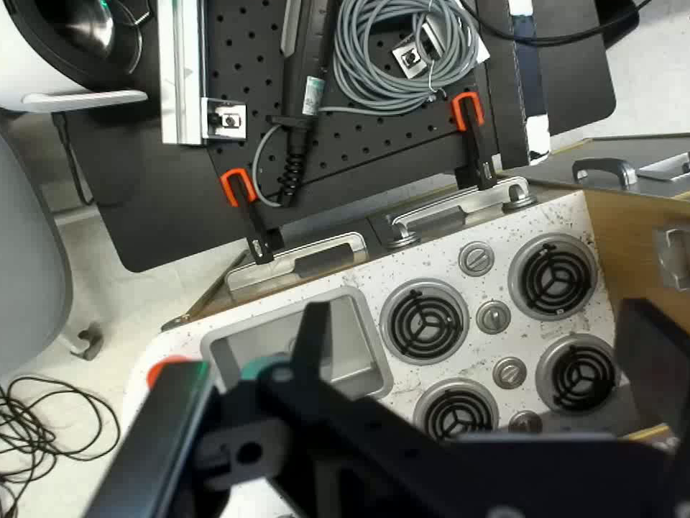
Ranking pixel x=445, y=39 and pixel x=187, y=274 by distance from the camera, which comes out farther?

pixel x=187, y=274

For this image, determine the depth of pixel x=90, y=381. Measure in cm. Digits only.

140.4

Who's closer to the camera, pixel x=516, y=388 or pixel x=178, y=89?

pixel x=178, y=89

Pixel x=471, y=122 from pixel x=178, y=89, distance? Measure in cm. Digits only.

30.6

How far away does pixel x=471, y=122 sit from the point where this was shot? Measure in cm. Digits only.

56.3

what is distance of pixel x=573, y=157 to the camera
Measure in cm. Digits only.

99.7

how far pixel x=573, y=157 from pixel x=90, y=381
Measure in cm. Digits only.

127.1

